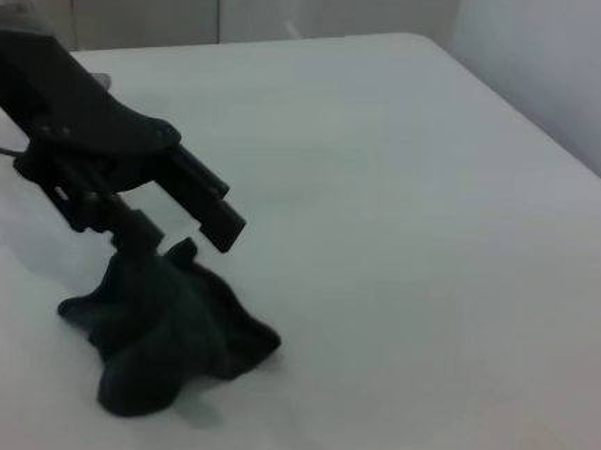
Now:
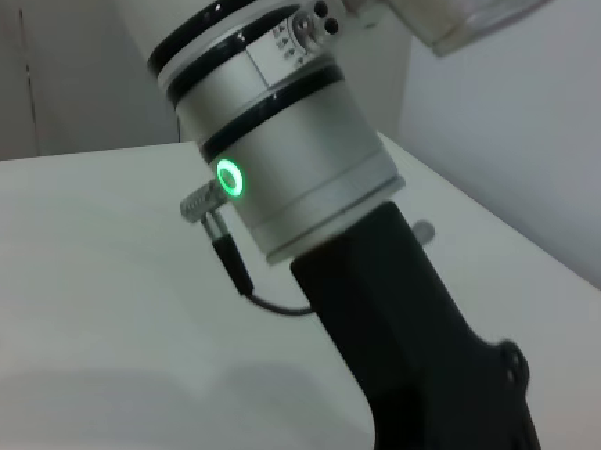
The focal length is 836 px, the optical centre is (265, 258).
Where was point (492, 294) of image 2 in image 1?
[535, 211]
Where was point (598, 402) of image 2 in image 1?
out of view
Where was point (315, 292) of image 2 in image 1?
moved
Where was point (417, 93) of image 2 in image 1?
[472, 4]
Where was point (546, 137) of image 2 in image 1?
out of view
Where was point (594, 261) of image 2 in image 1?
out of view
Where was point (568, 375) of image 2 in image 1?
out of view
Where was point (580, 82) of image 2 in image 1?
out of view
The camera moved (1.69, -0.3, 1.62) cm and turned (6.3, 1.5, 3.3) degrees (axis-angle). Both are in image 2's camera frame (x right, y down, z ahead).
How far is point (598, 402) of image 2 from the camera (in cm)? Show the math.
Match in image 1: out of view, so can't triangulate
Estimated depth ≈ 48.7 cm
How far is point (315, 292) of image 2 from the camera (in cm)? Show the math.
Match in image 1: it moved, so can't triangulate
Estimated depth ≈ 29.9 cm
